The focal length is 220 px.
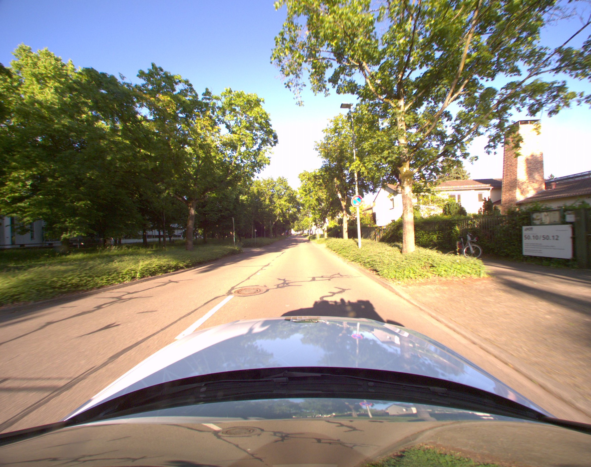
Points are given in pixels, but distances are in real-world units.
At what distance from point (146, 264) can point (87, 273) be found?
1951 mm

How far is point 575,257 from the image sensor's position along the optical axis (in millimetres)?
6349

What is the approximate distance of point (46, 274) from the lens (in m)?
6.71

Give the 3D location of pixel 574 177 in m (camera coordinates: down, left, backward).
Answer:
(-5.97, -30.47, -24.53)

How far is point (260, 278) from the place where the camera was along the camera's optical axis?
7795mm

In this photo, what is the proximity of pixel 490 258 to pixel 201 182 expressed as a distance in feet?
49.8

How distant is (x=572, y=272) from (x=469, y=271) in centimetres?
257

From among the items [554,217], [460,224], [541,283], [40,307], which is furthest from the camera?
[460,224]

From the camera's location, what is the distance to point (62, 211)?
1427cm

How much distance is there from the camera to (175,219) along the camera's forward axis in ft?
92.0

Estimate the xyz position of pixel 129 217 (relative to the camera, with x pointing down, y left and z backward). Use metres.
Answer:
(-1.19, 14.14, -18.34)

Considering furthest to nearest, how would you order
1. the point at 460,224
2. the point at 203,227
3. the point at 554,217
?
the point at 203,227 > the point at 460,224 > the point at 554,217

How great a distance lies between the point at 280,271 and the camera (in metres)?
8.83

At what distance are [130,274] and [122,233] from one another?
11673 mm

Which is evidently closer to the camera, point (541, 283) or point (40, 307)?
point (541, 283)

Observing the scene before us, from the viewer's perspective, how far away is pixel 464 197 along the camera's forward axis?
29172mm

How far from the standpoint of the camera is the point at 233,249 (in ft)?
58.1

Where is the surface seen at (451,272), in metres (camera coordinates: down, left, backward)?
(1.09, -4.18, -6.10)

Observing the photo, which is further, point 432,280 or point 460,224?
point 460,224

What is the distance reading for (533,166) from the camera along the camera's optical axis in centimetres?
2523

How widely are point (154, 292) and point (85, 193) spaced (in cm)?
1393

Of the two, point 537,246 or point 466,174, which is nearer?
point 537,246

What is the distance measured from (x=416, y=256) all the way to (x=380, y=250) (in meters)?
2.10
